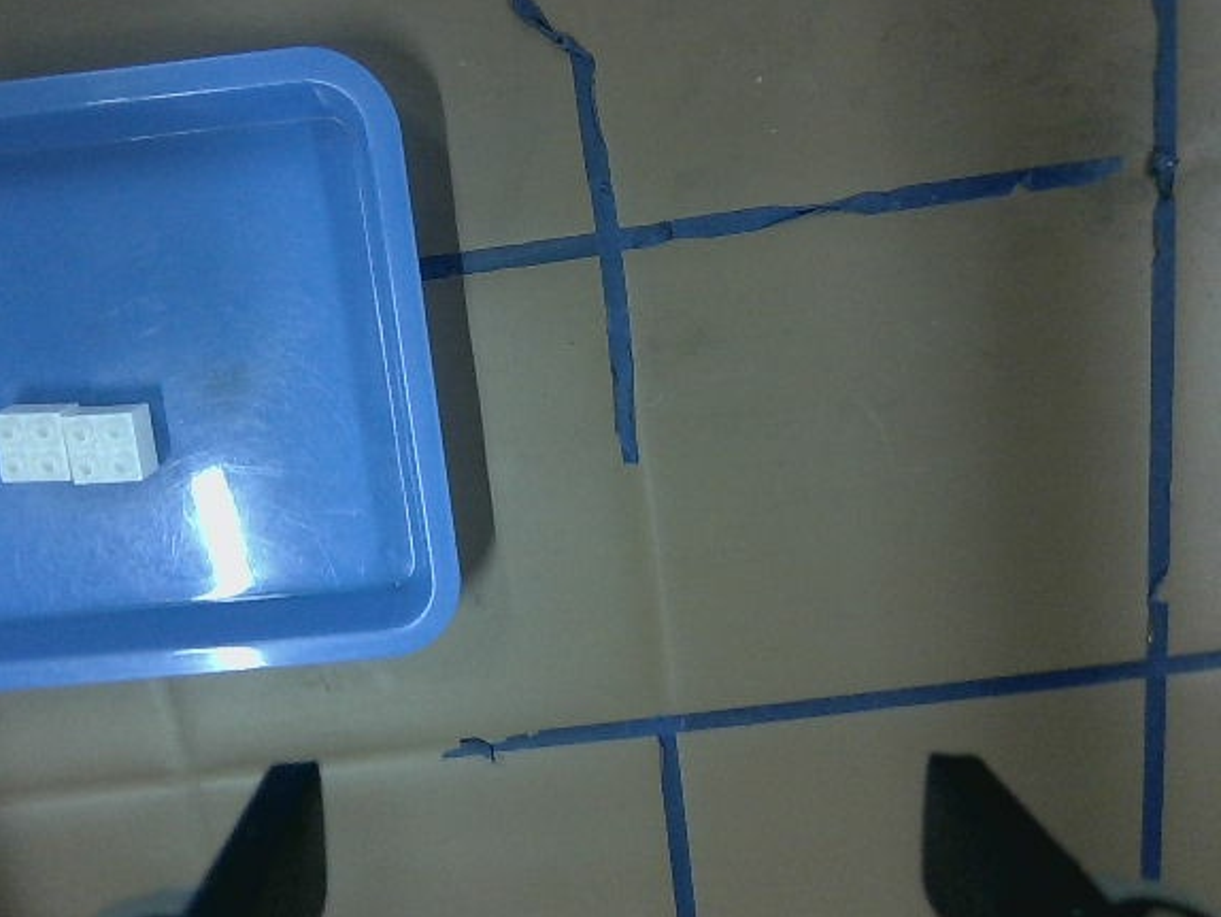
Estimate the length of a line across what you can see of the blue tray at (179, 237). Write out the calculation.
Actual size ≈ 26.6 cm
Opposite edges: (110, 71), (162, 675)
Size in the image = √((162 − 110)² + (675 − 71)²) = 606 px
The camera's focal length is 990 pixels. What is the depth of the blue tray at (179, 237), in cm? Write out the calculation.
Depth = focal length × actual size ÷ size in the image = 990 × 26.6 ÷ 606 = 43.5 cm
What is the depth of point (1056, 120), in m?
0.42
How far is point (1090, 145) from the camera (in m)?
0.42
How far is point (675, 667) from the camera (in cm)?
48.4
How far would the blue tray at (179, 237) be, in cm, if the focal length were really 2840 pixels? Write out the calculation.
Depth = focal length × actual size ÷ size in the image = 2840 × 26.6 ÷ 606 = 124.7 cm
